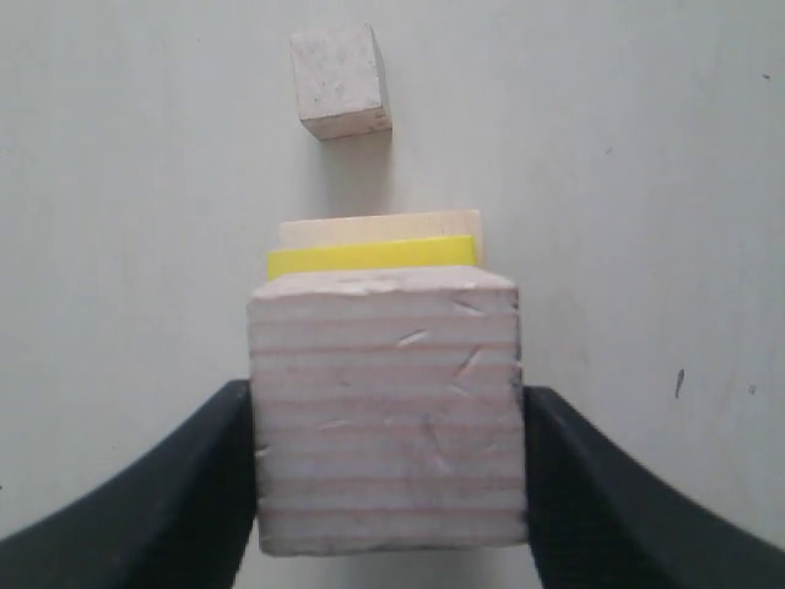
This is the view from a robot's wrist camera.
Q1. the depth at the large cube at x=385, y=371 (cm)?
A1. 10.8

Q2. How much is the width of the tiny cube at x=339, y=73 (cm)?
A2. 4.0

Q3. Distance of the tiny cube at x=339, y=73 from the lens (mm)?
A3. 275

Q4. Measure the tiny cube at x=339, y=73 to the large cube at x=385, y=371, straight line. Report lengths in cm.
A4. 19.9

